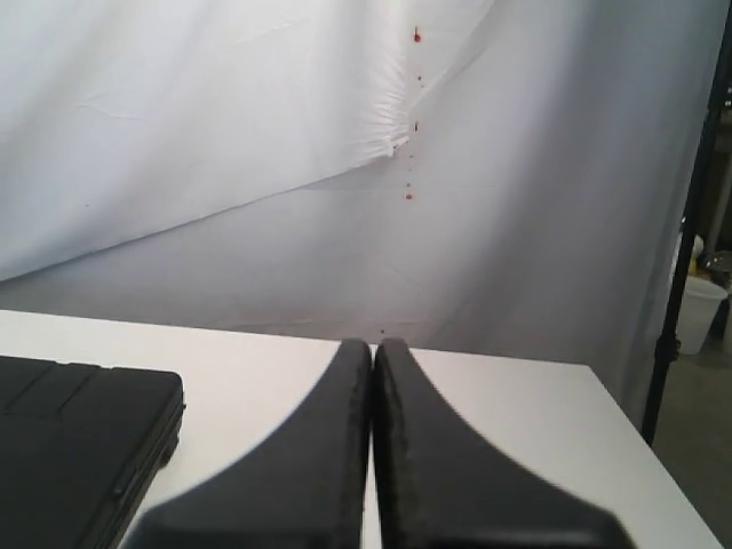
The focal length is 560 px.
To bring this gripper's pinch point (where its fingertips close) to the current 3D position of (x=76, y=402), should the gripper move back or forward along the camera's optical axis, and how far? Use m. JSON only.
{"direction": "forward", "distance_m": 0.334}

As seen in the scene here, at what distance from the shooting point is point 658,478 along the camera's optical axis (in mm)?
547

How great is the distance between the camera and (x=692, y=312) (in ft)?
9.256

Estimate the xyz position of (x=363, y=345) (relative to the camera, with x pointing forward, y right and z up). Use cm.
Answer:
(11.6, 0.0, -1.9)

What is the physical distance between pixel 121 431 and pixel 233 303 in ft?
1.989

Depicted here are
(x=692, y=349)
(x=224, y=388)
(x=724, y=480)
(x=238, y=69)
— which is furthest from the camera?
(x=692, y=349)

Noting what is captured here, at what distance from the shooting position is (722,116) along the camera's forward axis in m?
0.946

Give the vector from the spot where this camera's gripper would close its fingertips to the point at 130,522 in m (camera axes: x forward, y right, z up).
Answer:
(0.297, -0.173, -0.165)

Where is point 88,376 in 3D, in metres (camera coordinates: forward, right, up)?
(0.491, -0.238, -0.108)

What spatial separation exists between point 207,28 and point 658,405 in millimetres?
990

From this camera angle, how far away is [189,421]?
0.548 meters

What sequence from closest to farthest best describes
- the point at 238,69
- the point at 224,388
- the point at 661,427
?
the point at 224,388
the point at 238,69
the point at 661,427

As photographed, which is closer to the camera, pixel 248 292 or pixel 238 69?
pixel 238 69

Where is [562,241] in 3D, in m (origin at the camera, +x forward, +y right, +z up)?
(1.021, 0.356, 0.018)

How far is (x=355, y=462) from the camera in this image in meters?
0.070

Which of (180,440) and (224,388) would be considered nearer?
(180,440)

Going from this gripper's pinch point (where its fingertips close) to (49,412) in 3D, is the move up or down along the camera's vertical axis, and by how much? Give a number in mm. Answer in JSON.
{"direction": "down", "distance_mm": 90}

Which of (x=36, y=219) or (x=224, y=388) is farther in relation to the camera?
(x=36, y=219)

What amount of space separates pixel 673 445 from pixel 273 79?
78.74 inches

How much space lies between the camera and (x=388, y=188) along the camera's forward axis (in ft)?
3.219

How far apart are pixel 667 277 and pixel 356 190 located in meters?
0.597

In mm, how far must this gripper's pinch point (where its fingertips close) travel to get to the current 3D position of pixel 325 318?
935

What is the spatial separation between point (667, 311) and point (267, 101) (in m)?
0.786

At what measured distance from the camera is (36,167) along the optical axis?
931mm

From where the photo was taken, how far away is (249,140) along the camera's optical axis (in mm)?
944

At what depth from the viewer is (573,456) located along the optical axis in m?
0.566

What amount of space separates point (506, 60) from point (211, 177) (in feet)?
1.738
